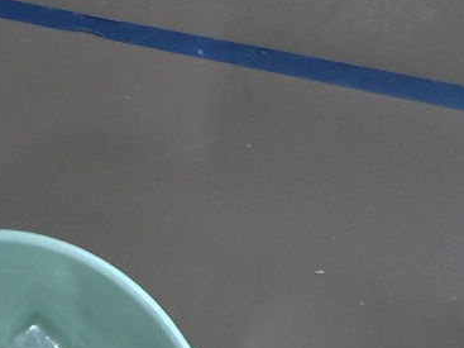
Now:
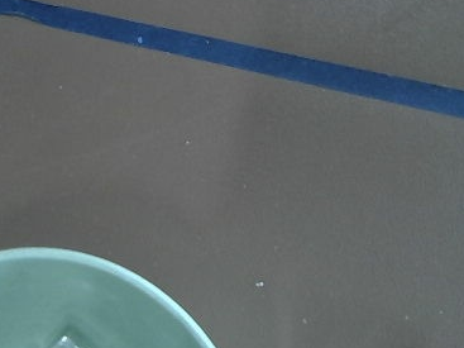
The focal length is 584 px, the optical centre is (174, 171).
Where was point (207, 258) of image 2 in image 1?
[272, 253]
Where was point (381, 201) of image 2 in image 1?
[431, 197]
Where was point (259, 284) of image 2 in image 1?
[321, 274]
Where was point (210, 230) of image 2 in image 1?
[273, 227]
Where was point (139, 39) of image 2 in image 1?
[200, 51]
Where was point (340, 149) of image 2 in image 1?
[392, 150]
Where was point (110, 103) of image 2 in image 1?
[174, 111]
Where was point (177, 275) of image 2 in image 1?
[244, 268]
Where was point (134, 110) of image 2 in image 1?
[197, 118]
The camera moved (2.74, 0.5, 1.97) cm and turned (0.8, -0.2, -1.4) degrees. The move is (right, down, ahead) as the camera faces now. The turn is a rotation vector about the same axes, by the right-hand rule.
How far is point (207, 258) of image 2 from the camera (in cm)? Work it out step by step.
Match in image 1: (272, 253)
Lens distortion: small
Corrected for the turn = (272, 253) rotated by (-0.8, 0.2, 1.4) degrees = (272, 264)
Disparity in x = 272 - 207 = 65 px
Pixels from centre = 272 - 174 = 98 px
Depth = (focal length * move right - pixels from centre * move ahead) / disparity = (584 * 2.74 - 98 * 1.97) / 65 = (1600.16 - 193.06) / 65 = 1407.1 / 65 = 21.6 cm
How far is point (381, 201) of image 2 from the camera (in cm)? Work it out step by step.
Match in image 1: (431, 197)
Lens distortion: small
Corrected for the turn = (431, 197) rotated by (-0.8, 0.2, 1.4) degrees = (433, 212)
Disparity in x = 433 - 381 = 52 px
Pixels from centre = 433 - 174 = 259 px
Depth = (focal length * move right - pixels from centre * move ahead) / disparity = (584 * 2.74 - 259 * 1.97) / 52 = (1600.16 - 510.23) / 52 = 1089.93 / 52 = 21.0 cm
